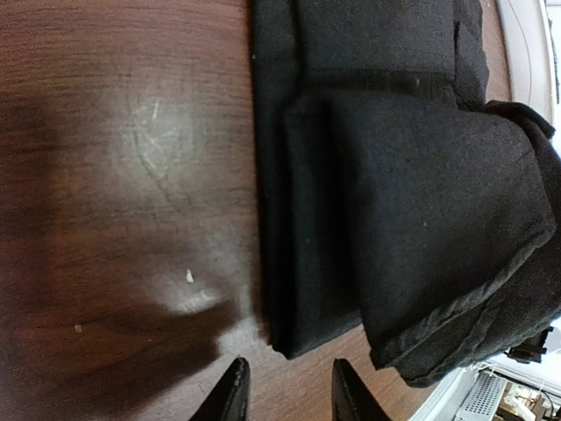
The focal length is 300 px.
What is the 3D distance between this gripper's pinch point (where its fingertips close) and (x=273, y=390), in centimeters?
3.9

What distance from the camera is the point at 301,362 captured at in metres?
0.130

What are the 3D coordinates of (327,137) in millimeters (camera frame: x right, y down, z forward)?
(13, -27, 93)

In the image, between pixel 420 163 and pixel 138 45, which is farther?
pixel 420 163

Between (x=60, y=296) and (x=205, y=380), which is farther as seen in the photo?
(x=205, y=380)

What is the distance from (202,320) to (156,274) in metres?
0.024

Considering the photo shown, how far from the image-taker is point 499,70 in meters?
0.302

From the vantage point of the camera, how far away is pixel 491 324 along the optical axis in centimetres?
8.8

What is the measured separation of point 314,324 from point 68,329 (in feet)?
0.287

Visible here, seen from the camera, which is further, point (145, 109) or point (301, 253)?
point (301, 253)

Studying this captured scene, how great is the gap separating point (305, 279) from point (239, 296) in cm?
2.4

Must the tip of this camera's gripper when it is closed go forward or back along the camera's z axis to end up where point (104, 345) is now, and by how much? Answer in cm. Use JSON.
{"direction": "back", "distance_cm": 2.1}

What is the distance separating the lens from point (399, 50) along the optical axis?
0.358 ft

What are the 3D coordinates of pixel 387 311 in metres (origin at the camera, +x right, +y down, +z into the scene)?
(0.033, 0.030, 0.090)

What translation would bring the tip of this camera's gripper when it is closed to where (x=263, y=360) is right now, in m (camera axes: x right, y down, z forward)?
(-0.011, 0.006, 0.020)

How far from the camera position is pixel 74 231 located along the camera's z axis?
0.207 ft

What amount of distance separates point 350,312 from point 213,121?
9.3cm

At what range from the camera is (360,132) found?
0.082m

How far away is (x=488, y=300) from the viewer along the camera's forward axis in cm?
9.0

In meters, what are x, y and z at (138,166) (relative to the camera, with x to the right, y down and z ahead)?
(-0.040, -0.014, 0.072)

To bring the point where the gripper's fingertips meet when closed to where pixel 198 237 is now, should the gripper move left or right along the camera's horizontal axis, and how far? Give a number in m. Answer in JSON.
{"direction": "left", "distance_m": 0.028}

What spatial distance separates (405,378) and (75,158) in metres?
0.130

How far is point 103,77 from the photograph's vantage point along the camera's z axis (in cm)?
6.0

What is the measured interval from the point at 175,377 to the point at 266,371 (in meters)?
0.042

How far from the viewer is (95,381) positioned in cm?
7.0
